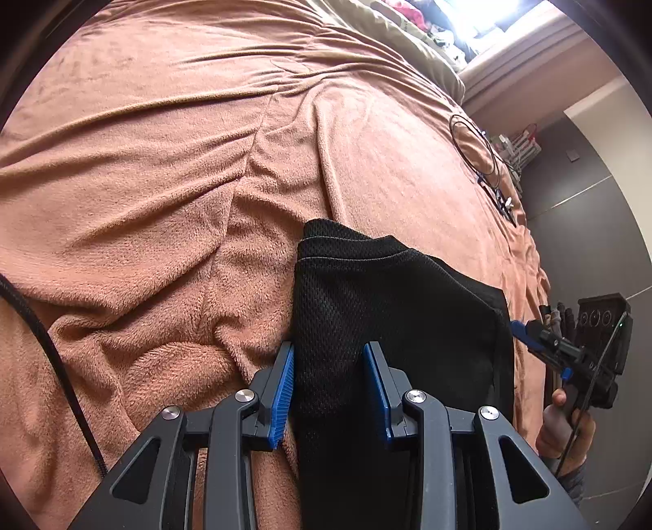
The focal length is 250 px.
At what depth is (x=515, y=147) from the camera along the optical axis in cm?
113.7

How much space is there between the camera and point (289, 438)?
0.099 meters

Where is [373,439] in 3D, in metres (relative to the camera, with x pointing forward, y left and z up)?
(0.107, -0.023, -0.078)

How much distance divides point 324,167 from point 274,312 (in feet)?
0.372

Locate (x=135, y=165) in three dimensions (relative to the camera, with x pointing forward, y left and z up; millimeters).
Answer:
(99, 108, 66)

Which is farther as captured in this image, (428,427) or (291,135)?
(291,135)

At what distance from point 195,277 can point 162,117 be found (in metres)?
0.125

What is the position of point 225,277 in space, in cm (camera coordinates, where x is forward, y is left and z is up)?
(11.0, 4.7, 0.3)

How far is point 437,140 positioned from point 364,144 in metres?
0.266

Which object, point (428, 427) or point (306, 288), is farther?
point (306, 288)

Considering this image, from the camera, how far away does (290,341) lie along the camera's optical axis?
0.376 feet

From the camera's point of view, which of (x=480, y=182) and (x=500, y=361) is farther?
(x=480, y=182)

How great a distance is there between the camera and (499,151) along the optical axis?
3.514ft

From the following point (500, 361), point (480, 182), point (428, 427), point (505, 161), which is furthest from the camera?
point (505, 161)

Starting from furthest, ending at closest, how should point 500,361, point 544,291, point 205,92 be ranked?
point 544,291 > point 500,361 > point 205,92

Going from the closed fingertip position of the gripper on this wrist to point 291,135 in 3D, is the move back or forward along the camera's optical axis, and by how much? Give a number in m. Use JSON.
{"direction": "forward", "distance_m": 0.044}

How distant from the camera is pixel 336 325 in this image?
119mm

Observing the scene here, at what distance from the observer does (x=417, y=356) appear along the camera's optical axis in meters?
0.146

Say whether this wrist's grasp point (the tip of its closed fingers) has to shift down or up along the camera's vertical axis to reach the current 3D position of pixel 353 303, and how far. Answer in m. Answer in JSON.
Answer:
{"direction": "up", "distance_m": 0.025}

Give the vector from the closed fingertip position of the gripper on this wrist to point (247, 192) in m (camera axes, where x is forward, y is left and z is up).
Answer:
(0.000, 0.045, 0.086)

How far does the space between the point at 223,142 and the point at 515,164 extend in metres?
1.800

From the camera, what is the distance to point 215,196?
11.9 cm

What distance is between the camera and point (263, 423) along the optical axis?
6.9cm

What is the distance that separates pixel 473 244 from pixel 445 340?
0.187 meters

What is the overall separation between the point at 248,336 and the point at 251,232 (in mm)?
56

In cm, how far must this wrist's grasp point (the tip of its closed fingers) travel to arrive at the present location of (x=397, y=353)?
4.1

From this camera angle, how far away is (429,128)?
0.390 m
